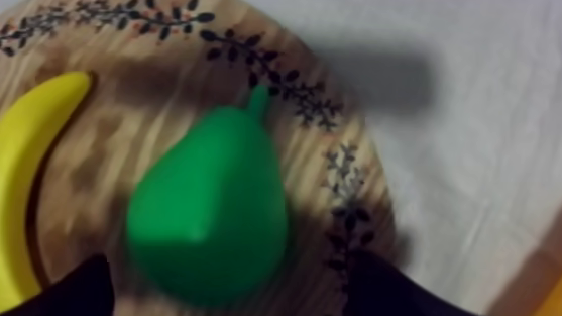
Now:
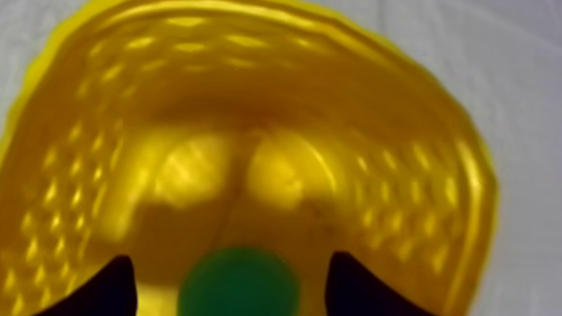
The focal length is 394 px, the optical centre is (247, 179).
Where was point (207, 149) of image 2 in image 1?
out of view
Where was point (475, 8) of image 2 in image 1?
out of view
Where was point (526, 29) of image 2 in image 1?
out of view
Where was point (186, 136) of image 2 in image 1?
out of view
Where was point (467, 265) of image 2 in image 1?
out of view
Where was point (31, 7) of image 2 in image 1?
[539, 28]
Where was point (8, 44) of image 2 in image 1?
[518, 53]
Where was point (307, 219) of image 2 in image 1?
out of view
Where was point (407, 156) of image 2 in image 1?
out of view
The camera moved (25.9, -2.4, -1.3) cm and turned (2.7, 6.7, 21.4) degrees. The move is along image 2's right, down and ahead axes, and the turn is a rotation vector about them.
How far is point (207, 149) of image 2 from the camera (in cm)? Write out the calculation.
Match in image 1: out of view, so can't triangulate
Depth ≈ 22.0 cm
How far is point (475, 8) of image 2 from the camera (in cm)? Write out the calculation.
Match in image 1: out of view, so can't triangulate
Depth ≈ 24.5 cm
